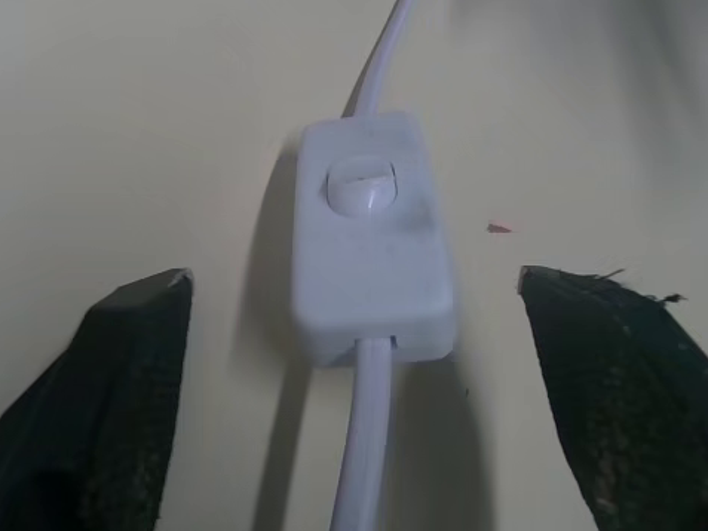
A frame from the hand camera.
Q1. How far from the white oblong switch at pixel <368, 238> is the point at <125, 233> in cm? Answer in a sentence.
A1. A string stretched from the point at <125, 233> to the white oblong switch at pixel <368, 238> would measure 4.8 cm.

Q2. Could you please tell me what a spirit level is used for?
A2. It is used to check whether a surface is level or upright.

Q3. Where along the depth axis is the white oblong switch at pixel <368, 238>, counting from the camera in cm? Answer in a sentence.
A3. The white oblong switch at pixel <368, 238> appears at a camera distance of 9.8 cm.

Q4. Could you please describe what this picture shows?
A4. A white inline switch on a white cord lies on a pale surface, with two dark gripper fingers reaching in from the lower corners.

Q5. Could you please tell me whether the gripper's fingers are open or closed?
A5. The gripper's fingers are open.

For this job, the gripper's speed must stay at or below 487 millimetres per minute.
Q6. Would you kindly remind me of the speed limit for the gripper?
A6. 487 millimetres per minute

